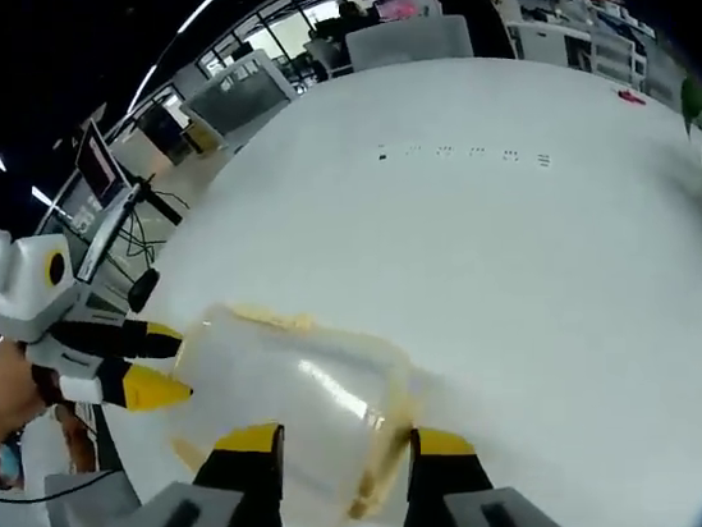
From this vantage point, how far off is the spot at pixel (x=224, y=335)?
Around 27.5cm.
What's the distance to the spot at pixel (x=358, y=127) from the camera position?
Around 45.0cm.
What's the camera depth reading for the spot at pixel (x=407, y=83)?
Around 53.1cm.
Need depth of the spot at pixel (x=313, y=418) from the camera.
Around 17.6cm.
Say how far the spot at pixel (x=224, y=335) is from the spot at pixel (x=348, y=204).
Around 21.3cm.
